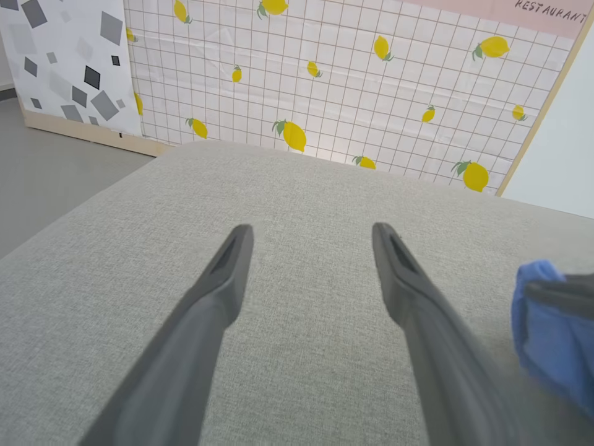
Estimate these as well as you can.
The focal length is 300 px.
Comparing pixel x=356, y=406 and pixel x=477, y=165, the smaller distance from the camera belongs to pixel x=356, y=406.
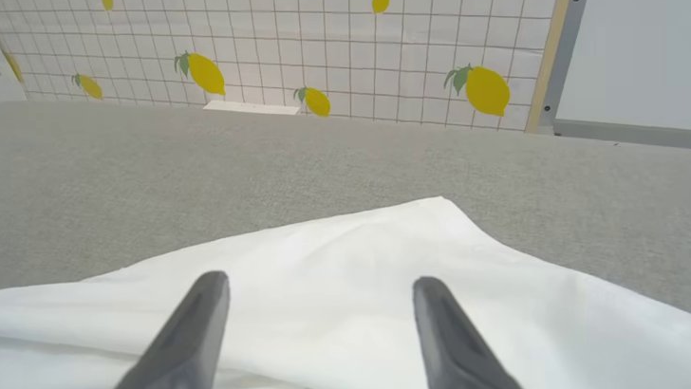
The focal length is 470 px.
Comparing pixel x=537, y=162 and pixel x=529, y=71, the smaller distance from the camera belongs to pixel x=537, y=162.
